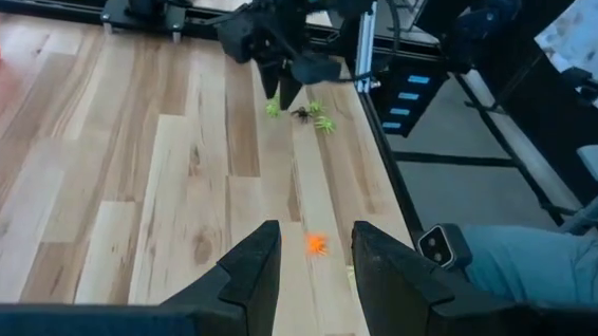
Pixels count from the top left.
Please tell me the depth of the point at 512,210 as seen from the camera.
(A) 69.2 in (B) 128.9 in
A
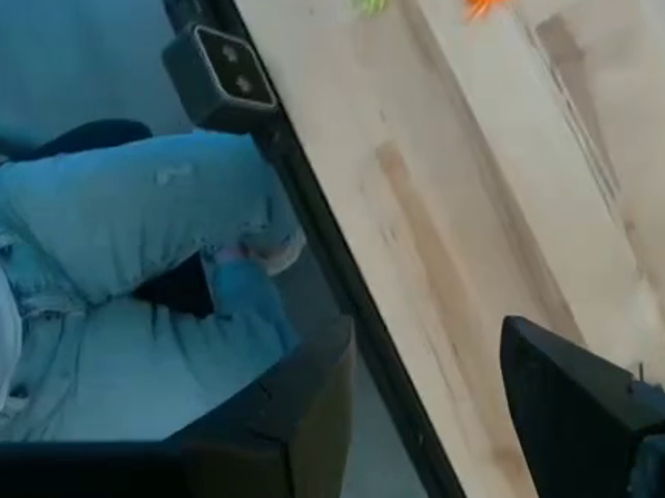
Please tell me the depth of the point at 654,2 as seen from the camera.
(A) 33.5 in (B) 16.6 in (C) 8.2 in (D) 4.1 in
C
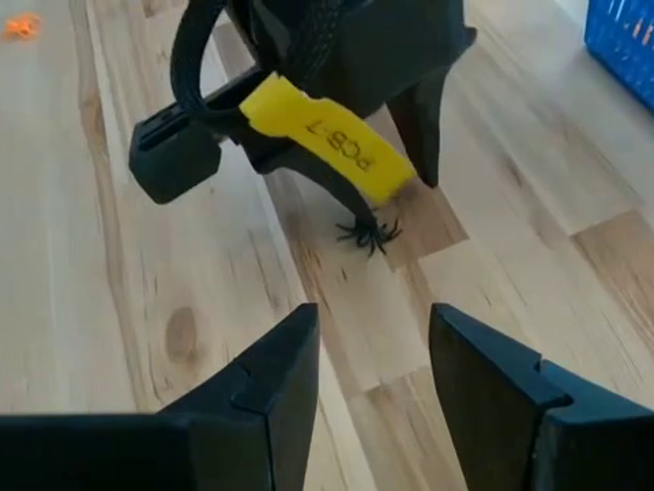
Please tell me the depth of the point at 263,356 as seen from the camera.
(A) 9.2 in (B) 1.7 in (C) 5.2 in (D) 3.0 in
D
